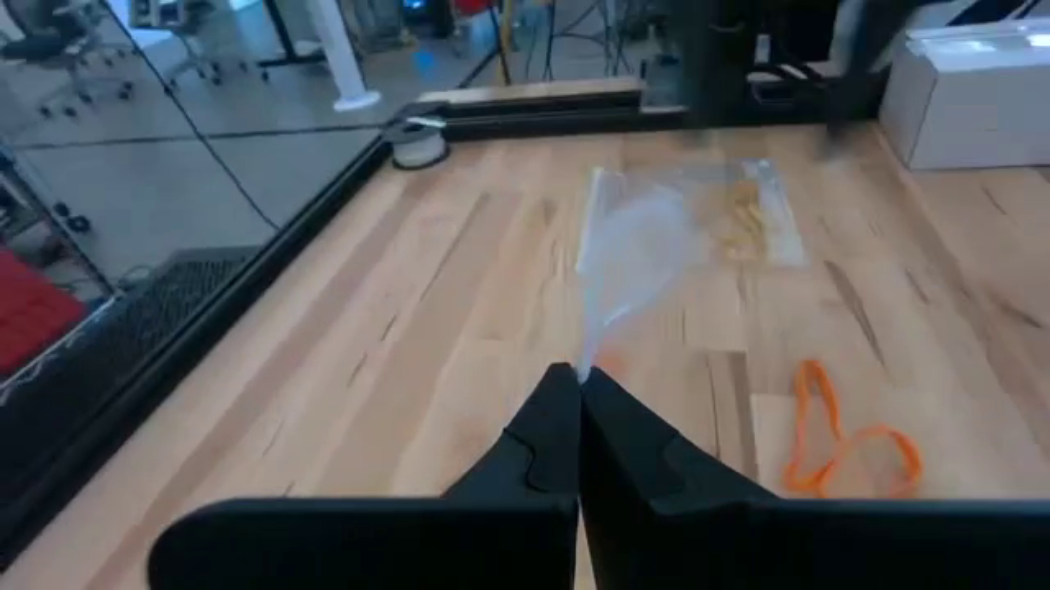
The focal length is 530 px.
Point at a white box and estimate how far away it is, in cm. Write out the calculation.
Pixel: (963, 115)
Opposite edges: (964, 31), (964, 166)
Size in the image = 166 − 31 = 135 px
True size ≈ 10.7 cm
Depth = focal length × true size / size in the image = 530 × 10.7 / 135 = 42.0 cm
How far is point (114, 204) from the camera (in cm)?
269.4
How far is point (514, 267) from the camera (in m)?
0.403
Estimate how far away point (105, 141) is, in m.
3.551
